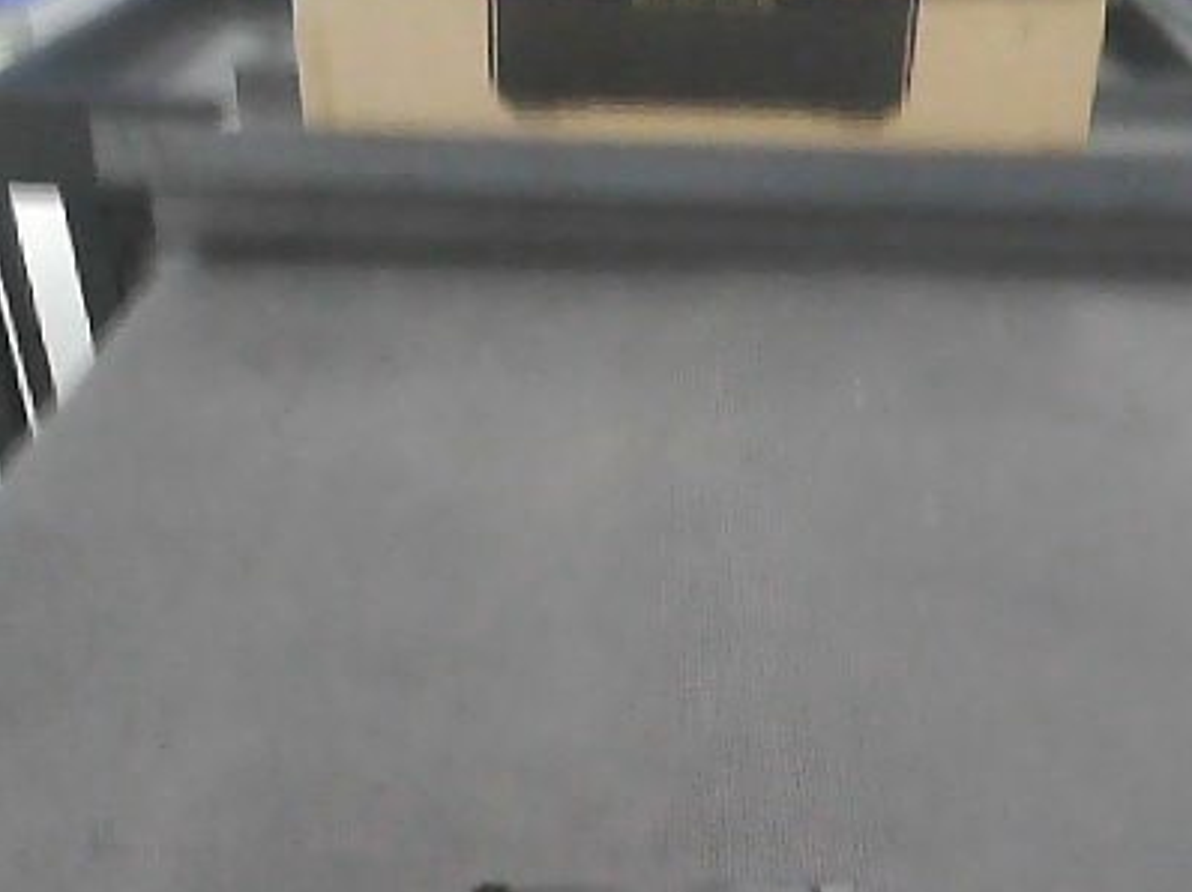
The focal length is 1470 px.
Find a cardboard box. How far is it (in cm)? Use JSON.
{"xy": [804, 28], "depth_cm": 84.7}
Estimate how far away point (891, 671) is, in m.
0.57
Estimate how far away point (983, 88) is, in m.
0.86
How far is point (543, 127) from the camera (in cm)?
87.3
